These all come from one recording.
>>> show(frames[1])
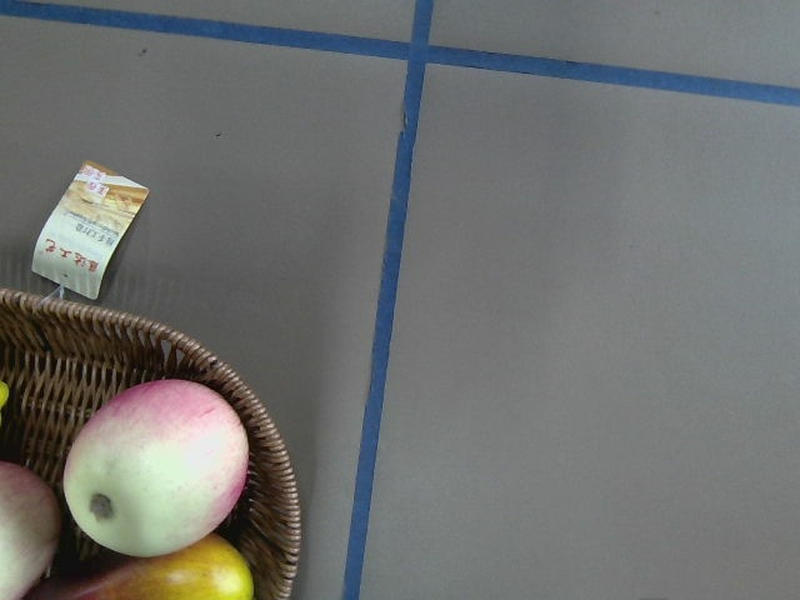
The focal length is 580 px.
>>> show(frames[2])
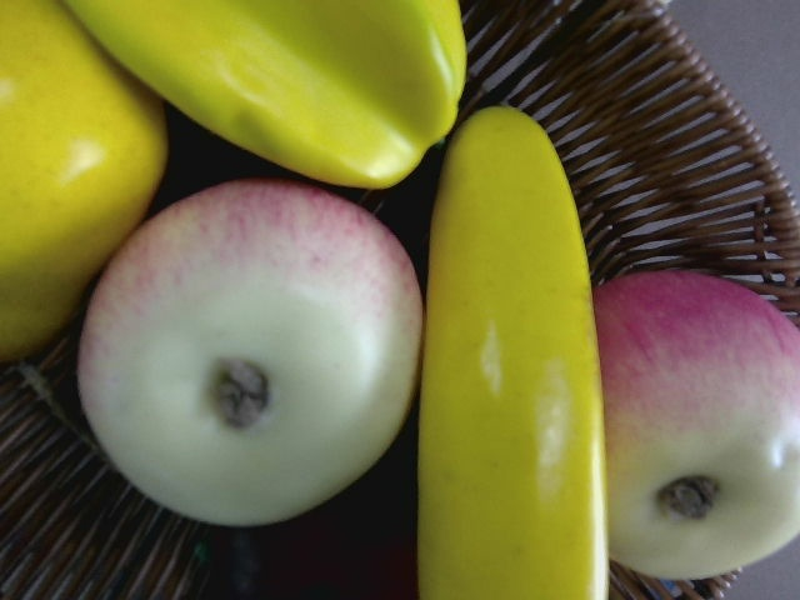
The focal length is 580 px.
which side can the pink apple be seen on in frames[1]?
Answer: left
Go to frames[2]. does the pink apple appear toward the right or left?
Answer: left
